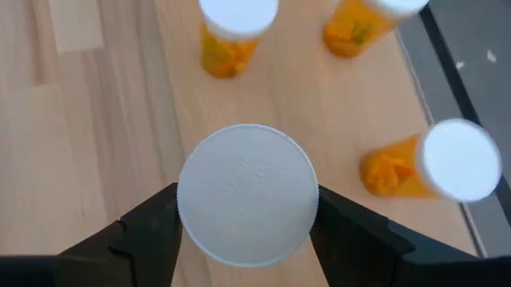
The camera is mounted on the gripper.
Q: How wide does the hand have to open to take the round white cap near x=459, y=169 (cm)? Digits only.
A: 4.5
